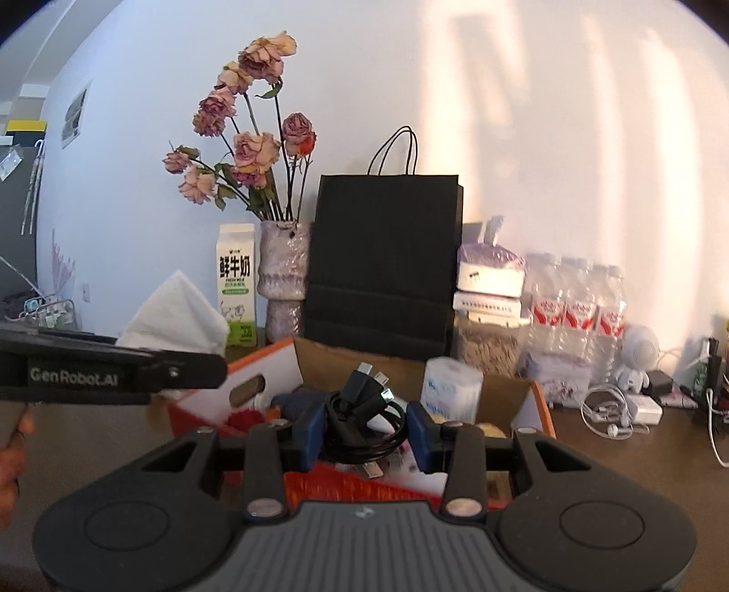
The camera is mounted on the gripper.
(1) What's the z-distance of point column 273, row 99 from the camera? (in mm) Return JSON.
Solution: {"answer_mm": 664}
(2) Estimate how far from the lens point column 582, row 259 is. (in mm) Return JSON.
Solution: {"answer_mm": 504}
(3) Please give distance of point column 273, row 99 from point column 238, row 192. (in mm) Return JSON.
Solution: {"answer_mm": 284}
